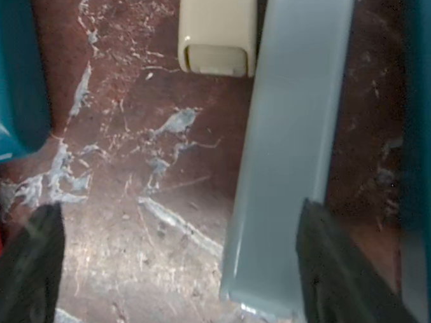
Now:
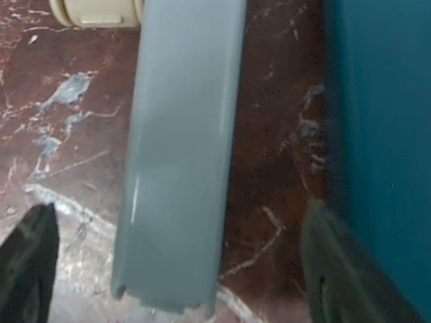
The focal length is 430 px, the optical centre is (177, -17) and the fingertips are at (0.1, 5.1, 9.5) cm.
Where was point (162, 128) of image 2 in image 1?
[267, 168]
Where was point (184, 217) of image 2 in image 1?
[279, 242]
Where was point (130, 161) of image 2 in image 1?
[240, 192]
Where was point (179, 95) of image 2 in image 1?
[284, 143]
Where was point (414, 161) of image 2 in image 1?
out of view
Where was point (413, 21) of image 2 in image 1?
out of view
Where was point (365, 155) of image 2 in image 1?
out of view
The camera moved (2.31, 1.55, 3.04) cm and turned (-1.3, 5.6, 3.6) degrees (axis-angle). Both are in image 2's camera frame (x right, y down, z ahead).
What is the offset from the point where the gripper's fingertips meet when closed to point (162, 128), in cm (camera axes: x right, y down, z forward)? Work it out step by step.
In image 1: (267, 168)
Lens distortion: small
Corrected for the turn = (267, 168) rotated by (1.3, -5.6, -3.6) degrees = (234, 149)
Shift in x = 234 − 162 = 72 px
Pixels from centre = 234 − 177 = 57 px
Depth = (focal length × move right − pixels from centre × move ahead) ÷ shift = (430 × 2.31 − 57 × 3.04) ÷ 72 = (993.3 − 173.28) ÷ 72 = 820.02 ÷ 72 = 11.4 cm
Right of the camera ≈ -0.4 cm
Down from the camera ≈ 3.6 cm
From the fingertips = (right, down, depth) − fingertips = (-0.4, 3.6, 11.4) − (0.1, 5.1, 9.5) = (-0.5, -1.5, 1.9) cm
If I closed now, would that point be between the fingertips? no
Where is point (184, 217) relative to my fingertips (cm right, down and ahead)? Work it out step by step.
In image 1: (279, 242)
Lens distortion: small
Corrected for the turn = (279, 242) rotated by (1.3, -5.6, -3.6) degrees = (250, 219)
Shift in x = 250 − 184 = 66 px
Pixels from centre = 250 − 177 = 73 px
Depth = (focal length × move right − pixels from centre × move ahead) ÷ shift = (430 × 2.31 − 73 × 3.04) ÷ 66 = (993.3 − 221.92) ÷ 66 = 771.38 ÷ 66 = 11.7 cm
Right of the camera ≈ 0.2 cm
Down from the camera ≈ 5.9 cm
From the fingertips = (right, down, depth) − fingertips = (0.2, 5.9, 11.7) − (0.1, 5.1, 9.5) = (0.1, 0.8, 2.2) cm
If I closed now, would that point be between the fingertips? no
